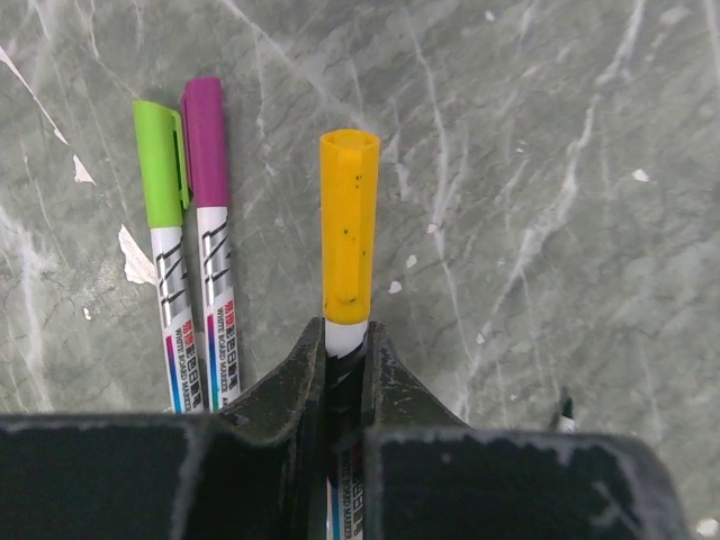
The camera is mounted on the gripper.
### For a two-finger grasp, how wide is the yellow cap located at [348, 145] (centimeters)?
1.1 centimeters

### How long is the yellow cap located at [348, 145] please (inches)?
1.7 inches

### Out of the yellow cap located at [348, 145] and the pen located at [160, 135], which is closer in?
the yellow cap

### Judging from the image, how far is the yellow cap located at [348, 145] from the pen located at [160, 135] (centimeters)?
9.5 centimeters

